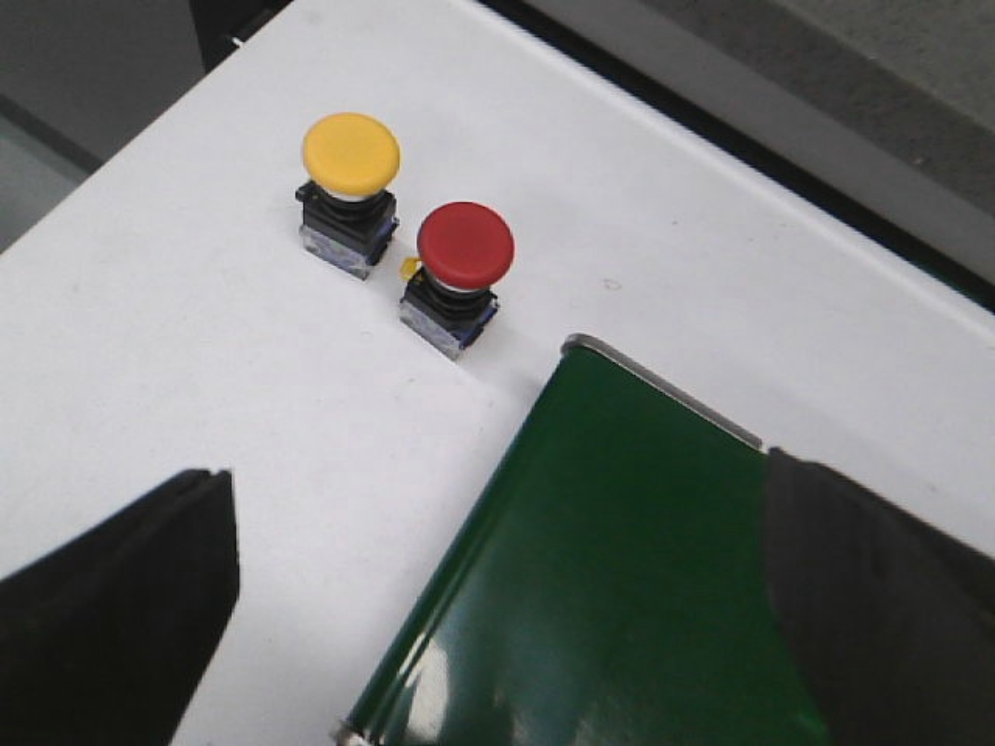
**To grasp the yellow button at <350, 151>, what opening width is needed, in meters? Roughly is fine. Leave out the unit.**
0.04

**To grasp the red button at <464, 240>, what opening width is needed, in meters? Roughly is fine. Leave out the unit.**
0.04

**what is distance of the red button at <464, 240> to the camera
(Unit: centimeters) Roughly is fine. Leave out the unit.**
30

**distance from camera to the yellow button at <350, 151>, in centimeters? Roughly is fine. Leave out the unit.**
30

